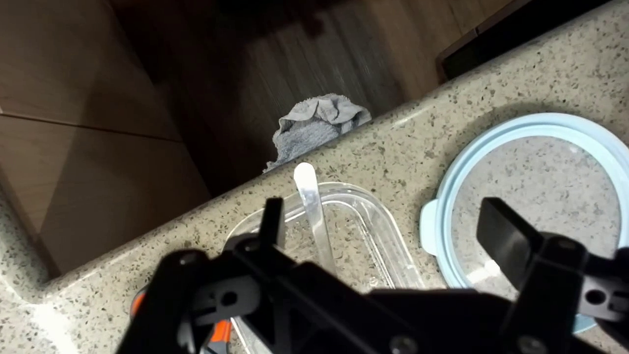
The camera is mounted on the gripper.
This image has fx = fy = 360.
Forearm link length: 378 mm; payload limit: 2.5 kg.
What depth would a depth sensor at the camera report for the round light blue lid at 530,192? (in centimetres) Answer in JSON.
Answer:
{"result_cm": 31.1}
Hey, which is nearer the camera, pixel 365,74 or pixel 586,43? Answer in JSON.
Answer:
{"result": "pixel 586,43"}
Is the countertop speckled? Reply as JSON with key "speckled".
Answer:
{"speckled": true}
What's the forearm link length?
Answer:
378 mm
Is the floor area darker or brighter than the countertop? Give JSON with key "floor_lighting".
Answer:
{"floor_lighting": "darker"}
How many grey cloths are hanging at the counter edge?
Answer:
There is one grey cloth.
